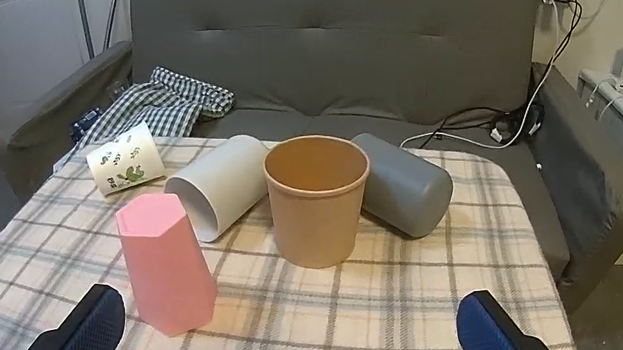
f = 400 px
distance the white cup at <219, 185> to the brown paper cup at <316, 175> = 8.9 cm
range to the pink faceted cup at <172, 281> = 25.7 cm
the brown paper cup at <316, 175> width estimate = 7.0 cm
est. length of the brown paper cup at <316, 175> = 11.6 cm
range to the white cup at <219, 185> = 34.7 cm
